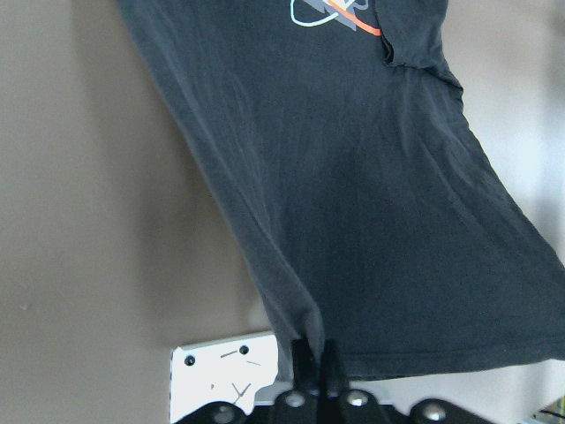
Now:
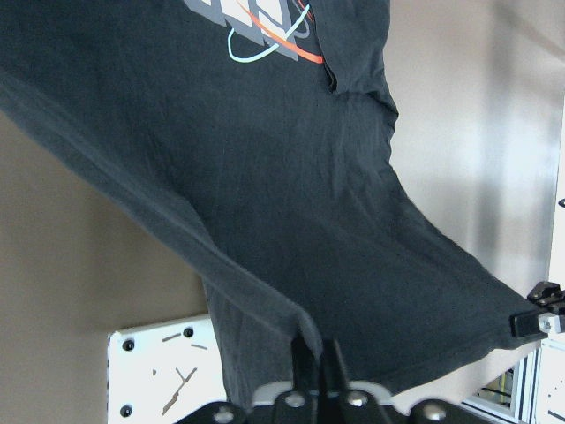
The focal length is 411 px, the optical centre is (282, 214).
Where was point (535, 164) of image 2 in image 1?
out of view
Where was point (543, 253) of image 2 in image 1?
out of view
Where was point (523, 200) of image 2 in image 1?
out of view
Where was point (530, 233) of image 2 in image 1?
out of view
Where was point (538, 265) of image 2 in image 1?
out of view
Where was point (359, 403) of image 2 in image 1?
on the gripper
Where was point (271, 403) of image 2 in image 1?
on the gripper
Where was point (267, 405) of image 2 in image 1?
on the gripper
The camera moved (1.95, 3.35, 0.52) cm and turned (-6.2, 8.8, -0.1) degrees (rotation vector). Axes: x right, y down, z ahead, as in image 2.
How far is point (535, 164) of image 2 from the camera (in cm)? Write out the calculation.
Match in image 1: out of view, so can't triangulate
Depth by eye ~ 99.3 cm
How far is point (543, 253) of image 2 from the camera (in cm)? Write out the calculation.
Match in image 1: out of view, so can't triangulate
Depth by eye ~ 101.9 cm
